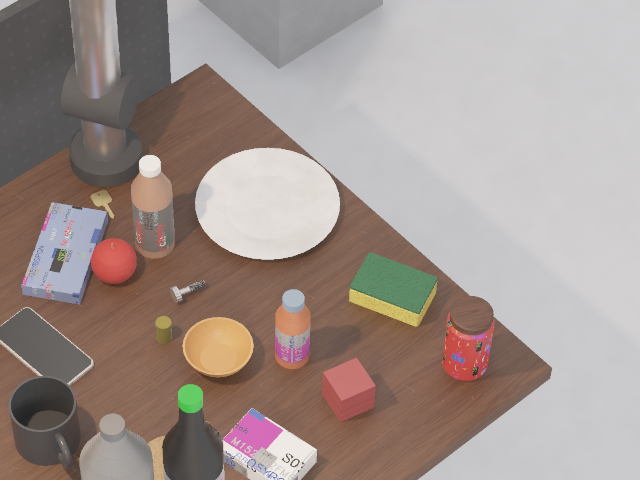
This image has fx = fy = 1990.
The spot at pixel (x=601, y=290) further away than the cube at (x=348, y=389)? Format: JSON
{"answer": true}

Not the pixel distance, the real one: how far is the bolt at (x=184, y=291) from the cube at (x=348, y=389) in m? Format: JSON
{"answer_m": 0.3}

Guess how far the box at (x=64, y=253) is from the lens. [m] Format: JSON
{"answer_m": 2.9}

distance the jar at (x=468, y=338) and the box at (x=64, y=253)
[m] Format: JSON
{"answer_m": 0.6}

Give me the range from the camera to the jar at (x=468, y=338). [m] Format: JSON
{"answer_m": 2.7}

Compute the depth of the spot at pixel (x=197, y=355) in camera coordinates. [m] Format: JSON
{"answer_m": 2.8}

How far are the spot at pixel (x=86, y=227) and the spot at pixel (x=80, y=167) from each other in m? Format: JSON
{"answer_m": 0.1}

